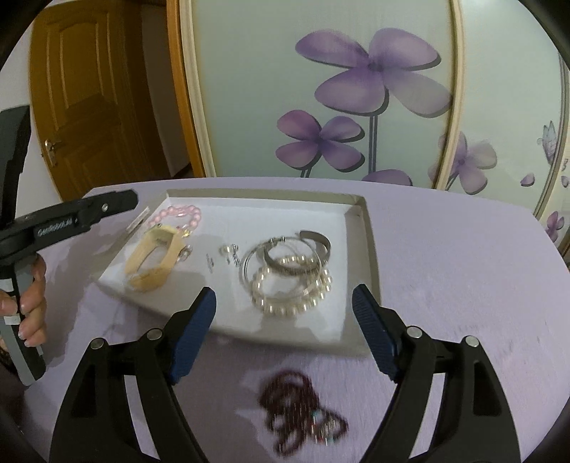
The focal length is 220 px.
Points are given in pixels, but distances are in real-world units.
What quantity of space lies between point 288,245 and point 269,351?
11.8 centimetres

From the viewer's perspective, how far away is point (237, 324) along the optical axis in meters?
0.169

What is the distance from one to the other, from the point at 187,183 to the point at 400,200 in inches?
14.59

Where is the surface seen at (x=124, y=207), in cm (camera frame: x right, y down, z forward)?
(-13.8, -2.1, 15.1)

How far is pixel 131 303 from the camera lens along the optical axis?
180mm

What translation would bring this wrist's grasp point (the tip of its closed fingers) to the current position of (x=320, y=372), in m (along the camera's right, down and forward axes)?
(0.025, 0.067, 0.006)

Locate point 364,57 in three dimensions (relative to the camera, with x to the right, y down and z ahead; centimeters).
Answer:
(21.7, -47.4, 42.9)

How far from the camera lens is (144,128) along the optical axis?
4.432ft

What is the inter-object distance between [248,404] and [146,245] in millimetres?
201

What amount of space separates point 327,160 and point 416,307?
0.581 meters

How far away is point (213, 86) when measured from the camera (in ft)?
1.796

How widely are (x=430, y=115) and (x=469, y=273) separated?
0.552 meters

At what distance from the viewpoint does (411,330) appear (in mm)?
69

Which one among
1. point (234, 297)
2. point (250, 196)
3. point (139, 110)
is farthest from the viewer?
point (139, 110)

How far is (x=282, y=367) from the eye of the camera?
14.0 cm

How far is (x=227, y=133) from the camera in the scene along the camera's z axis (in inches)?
25.78

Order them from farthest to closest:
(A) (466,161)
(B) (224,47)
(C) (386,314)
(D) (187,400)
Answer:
(A) (466,161) > (B) (224,47) > (D) (187,400) > (C) (386,314)

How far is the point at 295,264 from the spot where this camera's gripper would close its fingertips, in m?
0.086

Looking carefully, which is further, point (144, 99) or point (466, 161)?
point (144, 99)

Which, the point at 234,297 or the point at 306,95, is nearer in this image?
the point at 234,297

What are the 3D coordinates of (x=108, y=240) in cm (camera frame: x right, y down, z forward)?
(-28.1, 1.6, 26.7)

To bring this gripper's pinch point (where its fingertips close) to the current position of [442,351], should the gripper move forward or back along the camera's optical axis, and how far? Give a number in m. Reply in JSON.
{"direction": "back", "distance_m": 0.070}

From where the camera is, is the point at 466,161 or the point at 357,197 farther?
the point at 466,161

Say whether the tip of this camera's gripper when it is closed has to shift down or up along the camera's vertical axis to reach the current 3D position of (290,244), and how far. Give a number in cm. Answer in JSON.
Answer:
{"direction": "up", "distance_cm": 2.2}

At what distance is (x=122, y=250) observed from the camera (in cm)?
22.8

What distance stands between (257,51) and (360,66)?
0.956ft

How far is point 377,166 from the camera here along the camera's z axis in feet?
2.115
